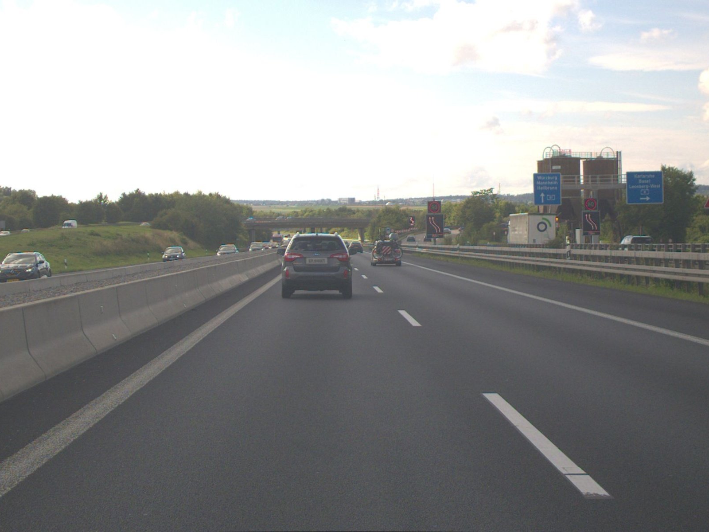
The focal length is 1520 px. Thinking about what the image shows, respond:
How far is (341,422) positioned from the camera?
1269cm

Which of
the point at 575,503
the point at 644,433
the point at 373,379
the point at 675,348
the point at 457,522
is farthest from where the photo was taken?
the point at 675,348

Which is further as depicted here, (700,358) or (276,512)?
(700,358)

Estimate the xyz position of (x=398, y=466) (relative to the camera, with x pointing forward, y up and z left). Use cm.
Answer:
(1032, -135, -30)

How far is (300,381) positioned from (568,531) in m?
8.46

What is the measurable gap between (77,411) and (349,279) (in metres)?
24.6

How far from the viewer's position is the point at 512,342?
22464 millimetres

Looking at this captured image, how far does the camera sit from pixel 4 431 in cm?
1201

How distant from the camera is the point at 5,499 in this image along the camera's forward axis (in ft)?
29.2

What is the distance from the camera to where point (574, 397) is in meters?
14.8

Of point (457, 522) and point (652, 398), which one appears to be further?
point (652, 398)

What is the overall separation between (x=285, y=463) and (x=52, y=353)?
685 cm

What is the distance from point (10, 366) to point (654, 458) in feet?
21.5

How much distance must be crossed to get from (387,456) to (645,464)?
1786mm

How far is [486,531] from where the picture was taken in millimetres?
7972

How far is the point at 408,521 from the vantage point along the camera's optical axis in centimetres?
818

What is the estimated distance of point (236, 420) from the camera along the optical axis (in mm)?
12856

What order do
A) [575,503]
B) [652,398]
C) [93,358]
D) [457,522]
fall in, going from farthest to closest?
[93,358] > [652,398] > [575,503] > [457,522]

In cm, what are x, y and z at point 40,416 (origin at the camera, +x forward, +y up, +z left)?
(1313, -129, 272)

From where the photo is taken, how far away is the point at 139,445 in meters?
11.2

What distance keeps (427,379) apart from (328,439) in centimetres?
508

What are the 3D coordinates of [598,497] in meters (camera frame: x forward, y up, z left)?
(9.04, -1.37, -1.45)

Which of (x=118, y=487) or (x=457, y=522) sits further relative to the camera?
(x=118, y=487)
